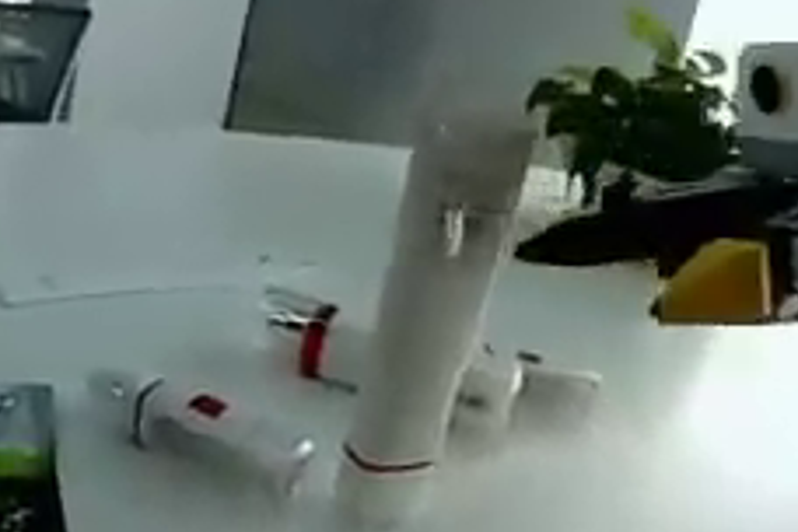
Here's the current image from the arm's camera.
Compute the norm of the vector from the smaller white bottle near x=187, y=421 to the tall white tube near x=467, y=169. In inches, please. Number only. 6.5
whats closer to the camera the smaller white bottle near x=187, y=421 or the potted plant smaller white bottle
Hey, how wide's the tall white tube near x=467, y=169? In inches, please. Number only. 1.6
